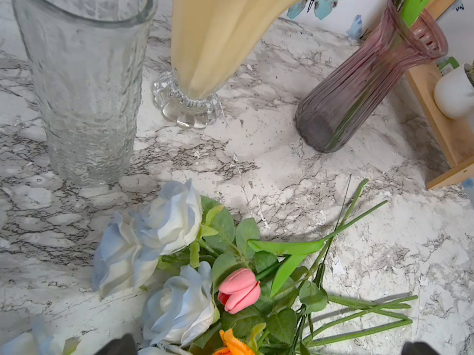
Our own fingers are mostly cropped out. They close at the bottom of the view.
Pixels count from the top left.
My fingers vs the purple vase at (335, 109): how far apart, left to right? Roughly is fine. Right by 98 millimetres.
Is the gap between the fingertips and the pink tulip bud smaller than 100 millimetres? No.
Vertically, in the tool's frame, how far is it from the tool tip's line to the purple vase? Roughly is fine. Up by 4 millimetres.
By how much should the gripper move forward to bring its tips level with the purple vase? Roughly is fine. Approx. 352 millimetres.
